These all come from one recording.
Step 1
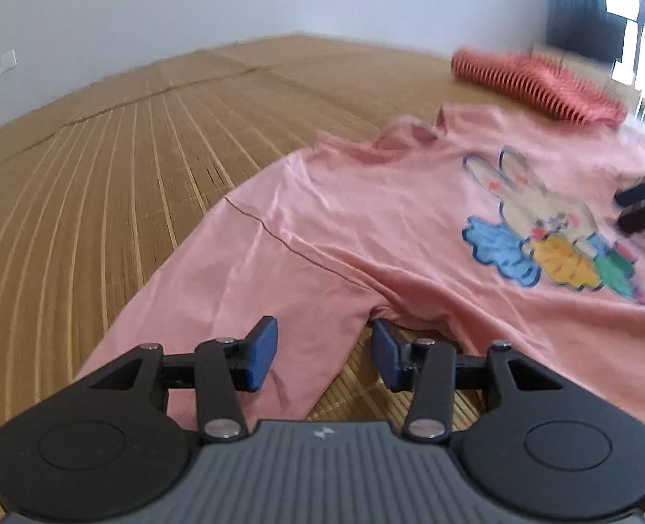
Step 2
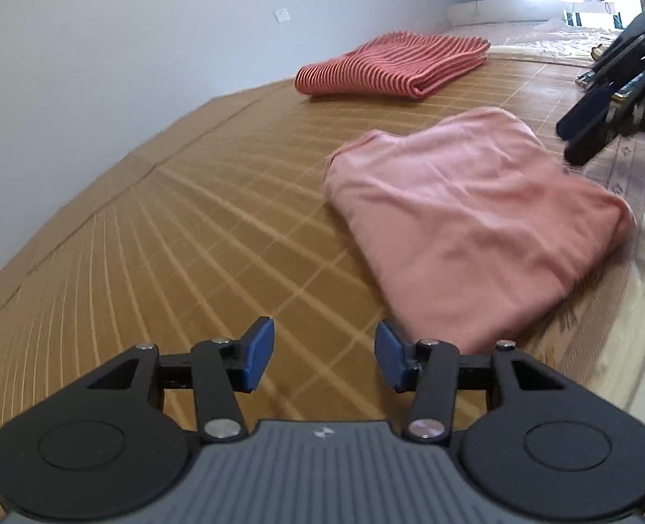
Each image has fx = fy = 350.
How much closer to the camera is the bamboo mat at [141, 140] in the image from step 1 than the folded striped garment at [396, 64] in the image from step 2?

6 cm.

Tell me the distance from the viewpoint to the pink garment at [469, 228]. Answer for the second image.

17 cm.

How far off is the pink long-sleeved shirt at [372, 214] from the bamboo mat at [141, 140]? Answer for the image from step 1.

33 cm.

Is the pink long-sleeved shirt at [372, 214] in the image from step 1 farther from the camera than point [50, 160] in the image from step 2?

No.

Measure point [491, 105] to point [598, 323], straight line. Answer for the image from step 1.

40 cm.

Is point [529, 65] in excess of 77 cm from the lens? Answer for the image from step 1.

No.

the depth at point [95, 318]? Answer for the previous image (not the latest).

17 cm.

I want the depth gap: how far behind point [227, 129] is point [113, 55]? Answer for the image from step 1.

74 cm.

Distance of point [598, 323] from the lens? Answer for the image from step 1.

16 cm.

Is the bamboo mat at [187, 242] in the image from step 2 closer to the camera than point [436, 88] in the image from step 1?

Yes.

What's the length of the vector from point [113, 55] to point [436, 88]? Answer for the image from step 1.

142 cm.

